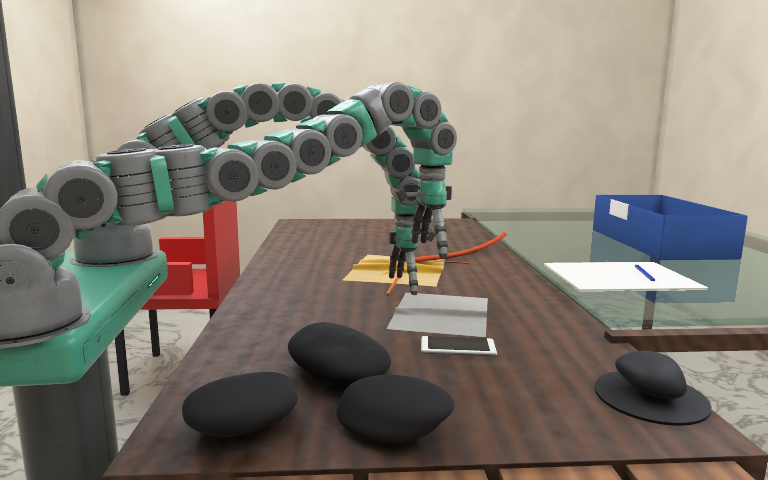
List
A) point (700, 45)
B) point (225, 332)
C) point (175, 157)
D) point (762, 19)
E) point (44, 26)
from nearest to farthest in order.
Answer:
point (175, 157)
point (225, 332)
point (762, 19)
point (44, 26)
point (700, 45)

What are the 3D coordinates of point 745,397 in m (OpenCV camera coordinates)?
(1.588, 0.692, 2.409)

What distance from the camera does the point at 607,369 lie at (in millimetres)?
1042

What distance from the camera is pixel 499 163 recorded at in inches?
148.49

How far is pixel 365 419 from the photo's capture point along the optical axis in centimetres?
79.2

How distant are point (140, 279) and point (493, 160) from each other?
2978 millimetres

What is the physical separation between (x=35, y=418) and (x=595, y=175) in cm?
360.8

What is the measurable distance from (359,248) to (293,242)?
27.0 centimetres

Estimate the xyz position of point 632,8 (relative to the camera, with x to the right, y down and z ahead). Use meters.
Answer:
(1.634, -1.522, 3.607)

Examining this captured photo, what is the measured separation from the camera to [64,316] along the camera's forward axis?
836mm

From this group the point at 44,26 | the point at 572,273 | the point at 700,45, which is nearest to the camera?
the point at 572,273

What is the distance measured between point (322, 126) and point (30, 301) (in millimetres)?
544

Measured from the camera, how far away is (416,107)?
1116 millimetres

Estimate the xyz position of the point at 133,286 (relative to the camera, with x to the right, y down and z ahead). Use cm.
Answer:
(-49.9, 9.3, 109.2)

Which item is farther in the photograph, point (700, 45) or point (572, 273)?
point (700, 45)

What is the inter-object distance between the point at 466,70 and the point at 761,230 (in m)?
1.939

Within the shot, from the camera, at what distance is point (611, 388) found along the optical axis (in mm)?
948

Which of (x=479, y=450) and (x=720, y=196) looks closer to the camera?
(x=479, y=450)

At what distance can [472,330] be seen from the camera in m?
1.227

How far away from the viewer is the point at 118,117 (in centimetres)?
354.8

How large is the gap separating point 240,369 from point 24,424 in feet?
1.404

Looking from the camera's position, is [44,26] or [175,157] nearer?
[175,157]

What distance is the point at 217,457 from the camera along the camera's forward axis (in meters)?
0.762
